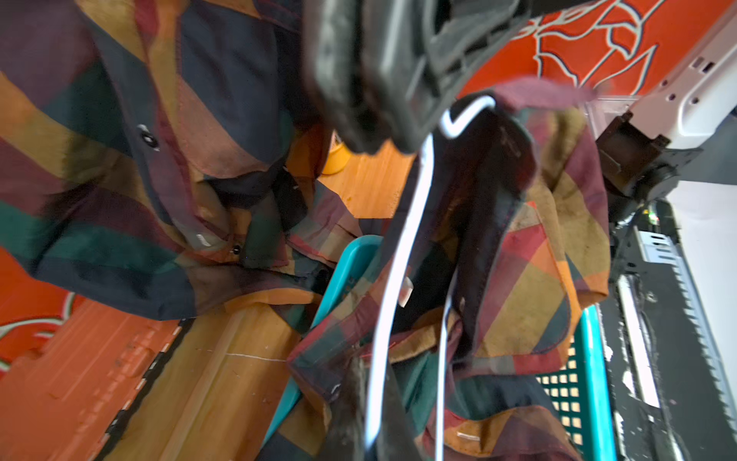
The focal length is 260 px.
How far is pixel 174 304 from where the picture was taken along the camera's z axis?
293mm

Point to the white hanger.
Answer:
[423,179]

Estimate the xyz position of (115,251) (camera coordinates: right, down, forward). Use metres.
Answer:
(-0.268, 0.027, 0.268)

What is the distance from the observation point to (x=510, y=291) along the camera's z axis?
0.654ft

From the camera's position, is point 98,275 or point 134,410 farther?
point 134,410

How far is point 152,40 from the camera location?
0.164 meters

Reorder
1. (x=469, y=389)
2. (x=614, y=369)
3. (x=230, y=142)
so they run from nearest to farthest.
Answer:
(x=230, y=142) < (x=469, y=389) < (x=614, y=369)

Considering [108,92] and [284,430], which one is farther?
[284,430]

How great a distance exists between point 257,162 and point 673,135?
415 mm

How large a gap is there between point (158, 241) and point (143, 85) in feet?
0.654

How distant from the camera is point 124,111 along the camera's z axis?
188mm

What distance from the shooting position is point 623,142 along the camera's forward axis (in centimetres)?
31.1

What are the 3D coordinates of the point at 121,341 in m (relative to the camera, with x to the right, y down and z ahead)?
(-0.349, 0.154, 0.357)

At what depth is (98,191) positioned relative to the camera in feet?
0.770

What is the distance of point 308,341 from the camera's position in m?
0.240

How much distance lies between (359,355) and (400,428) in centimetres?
16.6

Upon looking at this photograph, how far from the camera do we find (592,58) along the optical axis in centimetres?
51.4

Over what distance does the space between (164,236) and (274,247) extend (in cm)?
12.9
